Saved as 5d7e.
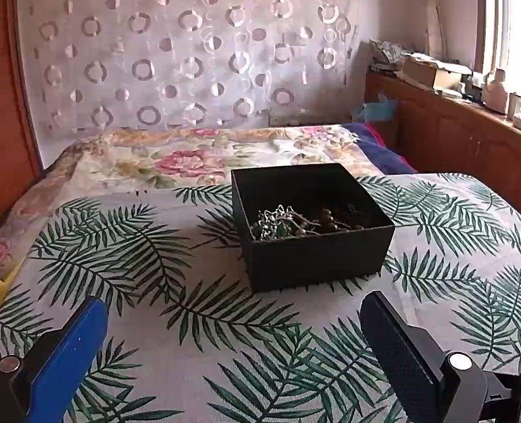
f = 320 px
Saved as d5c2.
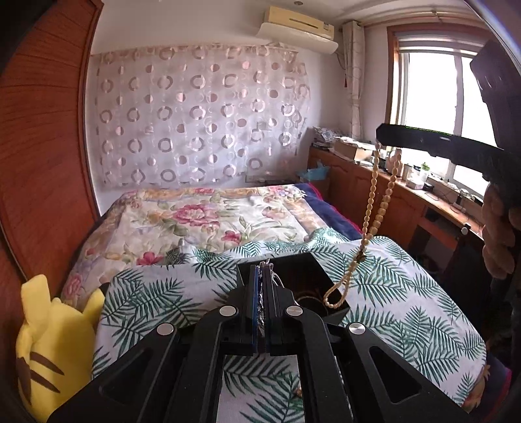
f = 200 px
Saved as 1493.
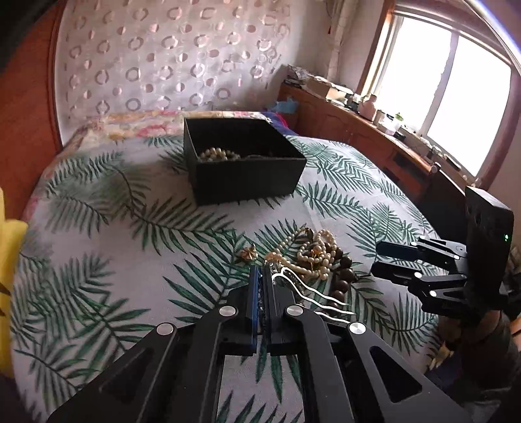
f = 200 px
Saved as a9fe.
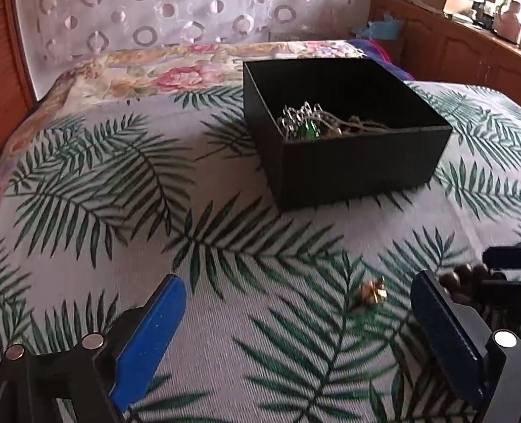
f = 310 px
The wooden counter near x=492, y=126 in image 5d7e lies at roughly 1.152m from the camera.
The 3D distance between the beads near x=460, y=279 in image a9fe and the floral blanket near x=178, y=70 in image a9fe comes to 1.170m.
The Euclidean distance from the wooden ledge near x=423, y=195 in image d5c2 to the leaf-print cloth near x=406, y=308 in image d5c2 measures 1.222m.
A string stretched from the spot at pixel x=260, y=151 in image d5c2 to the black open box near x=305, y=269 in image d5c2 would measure 1.912m.
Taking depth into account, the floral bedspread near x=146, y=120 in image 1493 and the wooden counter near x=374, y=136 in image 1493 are 1.543m apart.
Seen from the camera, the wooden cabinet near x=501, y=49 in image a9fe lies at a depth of 0.955m.
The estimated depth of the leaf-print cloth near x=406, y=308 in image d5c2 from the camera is 0.278m.
